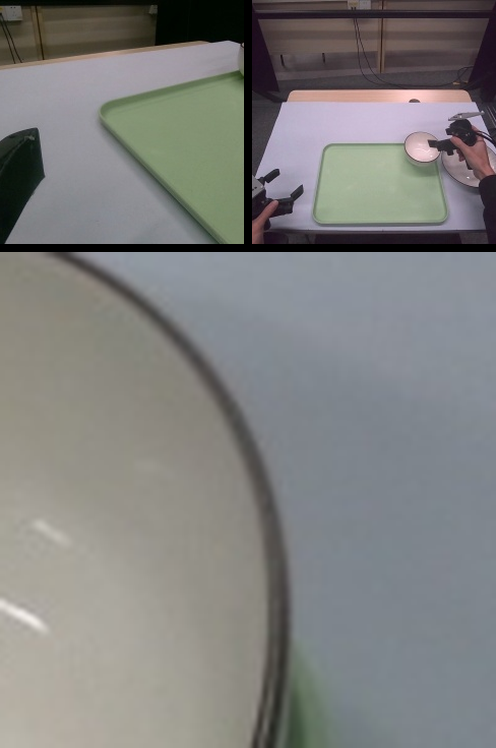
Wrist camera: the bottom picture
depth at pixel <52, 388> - 139 mm
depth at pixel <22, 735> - 161 mm
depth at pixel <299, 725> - 151 mm
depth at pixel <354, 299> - 206 mm
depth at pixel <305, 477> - 186 mm
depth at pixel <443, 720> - 162 mm
